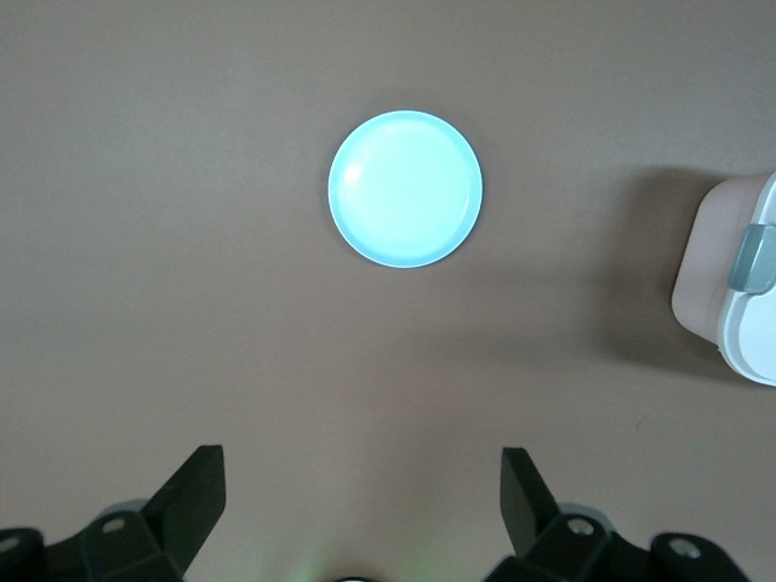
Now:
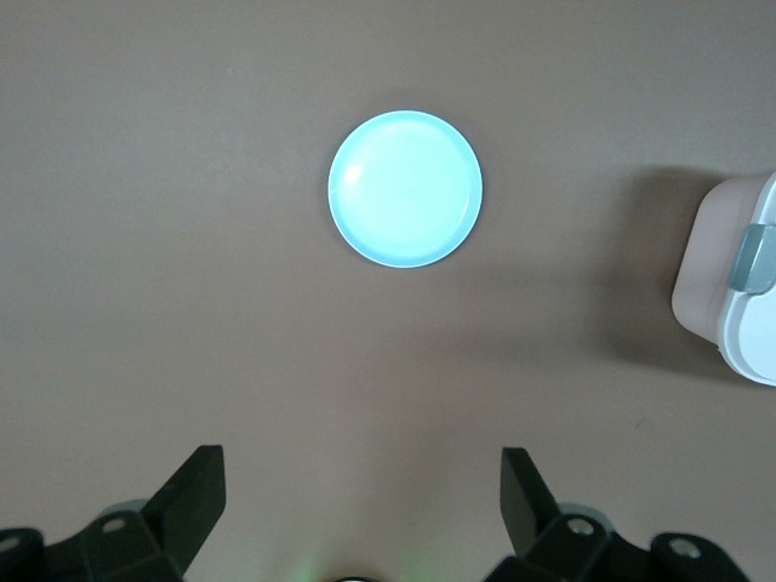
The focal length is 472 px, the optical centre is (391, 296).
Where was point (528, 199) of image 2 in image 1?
[528, 199]
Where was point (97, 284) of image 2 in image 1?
[97, 284]
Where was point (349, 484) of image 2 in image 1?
[349, 484]
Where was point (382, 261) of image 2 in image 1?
[382, 261]
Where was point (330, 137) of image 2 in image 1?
[330, 137]
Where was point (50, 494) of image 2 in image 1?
[49, 494]
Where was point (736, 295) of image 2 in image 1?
[736, 295]
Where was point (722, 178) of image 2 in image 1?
[721, 178]
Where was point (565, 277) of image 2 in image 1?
[565, 276]
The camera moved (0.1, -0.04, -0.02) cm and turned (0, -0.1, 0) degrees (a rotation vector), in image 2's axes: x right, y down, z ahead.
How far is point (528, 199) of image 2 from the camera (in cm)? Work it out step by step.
In image 1: (528, 199)
Lens distortion: small
Corrected for the turn = (528, 199) rotated by (0, 0.1, 0) degrees = (529, 199)
Disparity in x = 529 - 528 = 1 px, too small to triangulate
Estimated depth ≈ 58.7 cm
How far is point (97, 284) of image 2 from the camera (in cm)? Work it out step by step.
In image 1: (97, 284)
Lens distortion: small
Corrected for the turn = (97, 284) rotated by (0, 0.1, 0) degrees = (98, 284)
Disparity in x = 98 - 97 = 1 px, too small to triangulate
Estimated depth ≈ 60.9 cm
